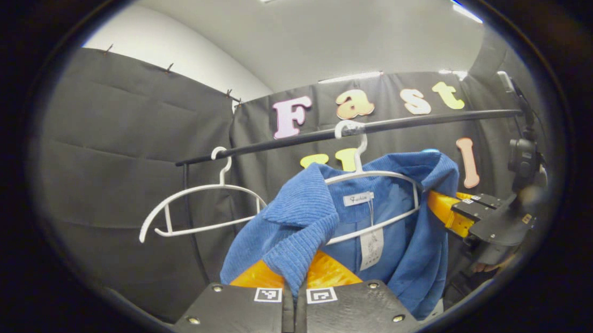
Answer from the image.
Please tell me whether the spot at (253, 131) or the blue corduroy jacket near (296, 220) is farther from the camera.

spot at (253, 131)

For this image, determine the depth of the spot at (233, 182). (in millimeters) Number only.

1114

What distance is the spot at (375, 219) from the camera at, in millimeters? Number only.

250

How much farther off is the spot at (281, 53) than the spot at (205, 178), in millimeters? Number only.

1028

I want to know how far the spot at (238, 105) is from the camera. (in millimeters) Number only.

1388

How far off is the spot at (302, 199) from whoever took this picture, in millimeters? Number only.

158

